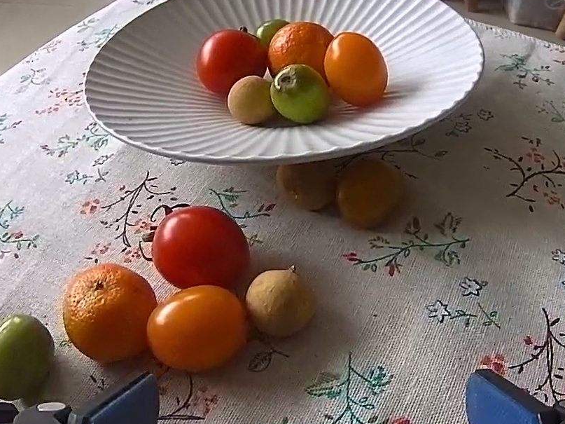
Question: Which way, left or right, would the orange tomato located at x=353, y=61 travel in the picture if someone kicked it straight at the red tomato located at x=197, y=242?
Answer: left

Question: If the camera pans steadily, which direction, left or right, makes the red tomato located at x=197, y=242 drop out of view soonest?
Answer: right

Question: Would rotating the camera to the left push the white ribbed bowl located at x=147, y=96 further from the centre of view?
Answer: no

